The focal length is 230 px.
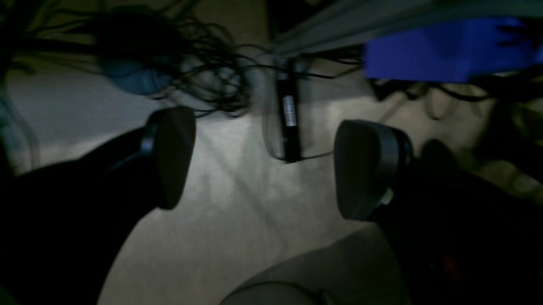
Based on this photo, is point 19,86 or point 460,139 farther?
point 460,139

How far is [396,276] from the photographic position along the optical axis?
4.726ft

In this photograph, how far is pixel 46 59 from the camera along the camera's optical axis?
692mm

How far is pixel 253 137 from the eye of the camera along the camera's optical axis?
0.892 metres

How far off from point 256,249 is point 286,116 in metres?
0.662

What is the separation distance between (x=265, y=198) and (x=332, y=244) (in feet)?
1.585

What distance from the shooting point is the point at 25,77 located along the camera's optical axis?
2.284 ft

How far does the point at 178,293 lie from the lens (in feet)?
3.567

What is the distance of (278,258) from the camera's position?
1151 mm

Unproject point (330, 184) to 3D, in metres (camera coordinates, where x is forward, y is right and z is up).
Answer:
(1.046, 0.247, -0.135)

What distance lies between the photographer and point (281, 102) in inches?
32.08

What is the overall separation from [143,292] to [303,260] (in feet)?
2.516

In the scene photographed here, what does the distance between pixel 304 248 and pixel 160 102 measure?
92.8 centimetres

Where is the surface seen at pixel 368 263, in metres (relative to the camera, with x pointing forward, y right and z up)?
(1.327, 0.536, -0.630)

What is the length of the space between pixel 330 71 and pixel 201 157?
590mm

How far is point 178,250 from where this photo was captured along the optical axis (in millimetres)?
1002

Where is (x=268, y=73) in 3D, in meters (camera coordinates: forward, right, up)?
(0.823, -0.026, 0.293)

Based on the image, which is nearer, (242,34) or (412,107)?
(242,34)

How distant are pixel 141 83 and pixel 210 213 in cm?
55.3

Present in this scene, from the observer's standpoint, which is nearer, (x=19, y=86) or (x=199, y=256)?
(x=19, y=86)

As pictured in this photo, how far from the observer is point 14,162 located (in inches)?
30.14
